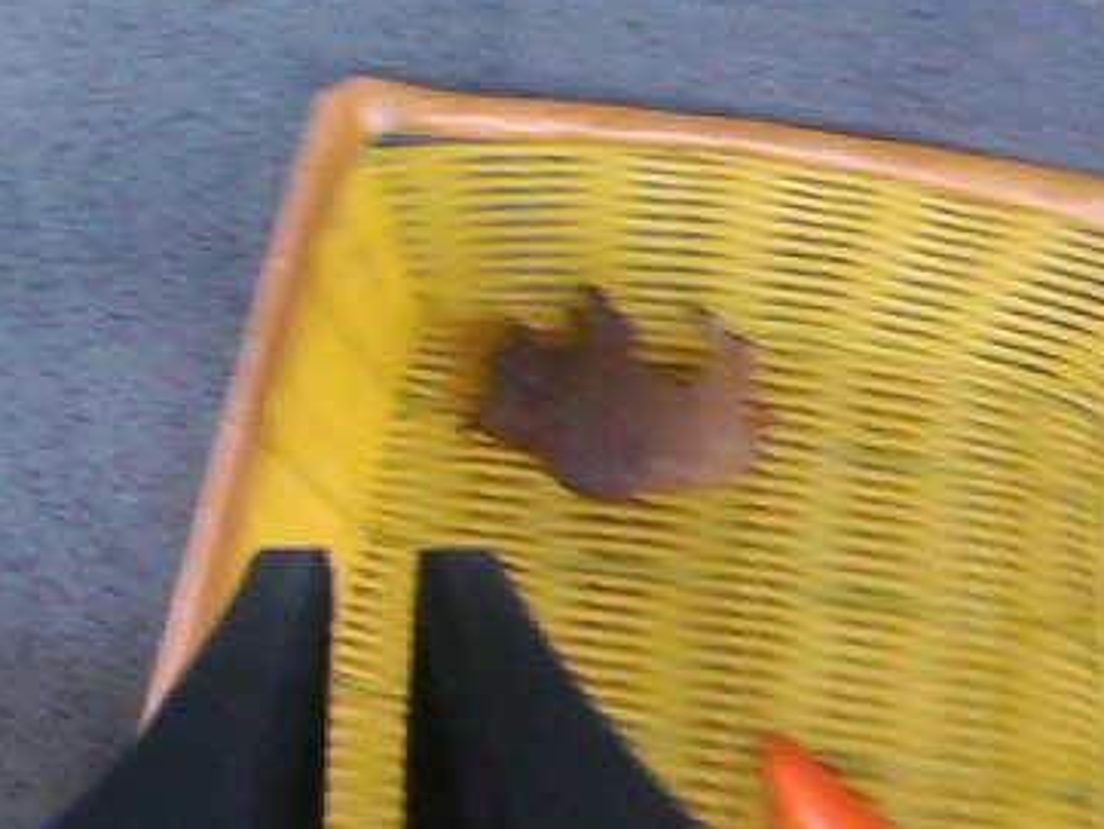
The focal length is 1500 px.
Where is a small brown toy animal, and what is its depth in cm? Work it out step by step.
Location: (622, 432)
Endpoints: (490, 370), (756, 428)
Size in the image = √((756 − 490)² + (428 − 370)²) = 272 px
Real size ≈ 7.9 cm
Depth = focal length × real size ÷ size in the image = 1500 × 7.9 ÷ 272 = 43.6 cm
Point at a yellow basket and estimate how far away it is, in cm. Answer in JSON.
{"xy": [1026, 570], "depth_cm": 43.8}
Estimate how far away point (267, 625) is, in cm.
9.7
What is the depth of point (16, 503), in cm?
44.4
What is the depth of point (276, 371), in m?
0.390
